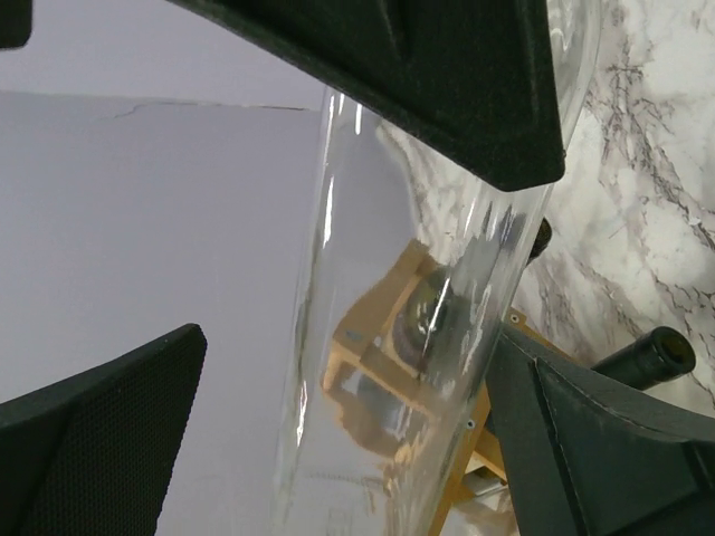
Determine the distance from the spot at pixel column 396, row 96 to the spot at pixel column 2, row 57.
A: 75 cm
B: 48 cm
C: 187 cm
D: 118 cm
A

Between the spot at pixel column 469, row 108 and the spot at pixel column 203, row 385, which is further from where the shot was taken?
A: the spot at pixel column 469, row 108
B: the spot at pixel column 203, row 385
B

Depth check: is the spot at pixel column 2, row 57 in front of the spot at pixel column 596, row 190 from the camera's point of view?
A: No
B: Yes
A

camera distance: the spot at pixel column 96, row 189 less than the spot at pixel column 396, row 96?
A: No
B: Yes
A

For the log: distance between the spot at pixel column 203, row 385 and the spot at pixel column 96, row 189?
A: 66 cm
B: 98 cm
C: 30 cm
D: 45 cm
C

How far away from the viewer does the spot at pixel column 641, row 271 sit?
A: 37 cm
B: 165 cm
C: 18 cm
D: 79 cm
A

